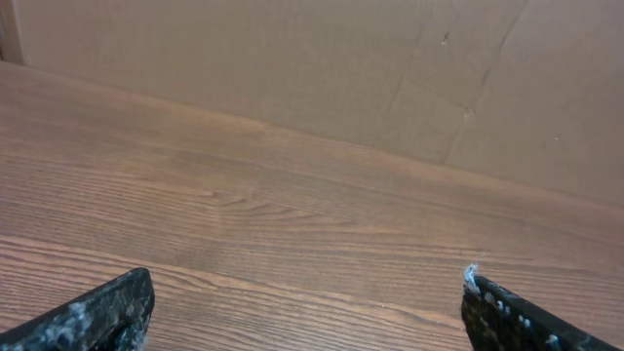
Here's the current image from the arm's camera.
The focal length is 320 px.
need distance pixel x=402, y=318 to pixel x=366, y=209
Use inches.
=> About 6.6 inches.
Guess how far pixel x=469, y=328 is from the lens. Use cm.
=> About 9.2 centimeters.
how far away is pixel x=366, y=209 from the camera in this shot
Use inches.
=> About 17.4 inches.
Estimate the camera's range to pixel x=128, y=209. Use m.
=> About 0.334 meters.
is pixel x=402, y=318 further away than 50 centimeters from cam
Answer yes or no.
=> No.
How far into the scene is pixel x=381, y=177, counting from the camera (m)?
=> About 0.535 meters.
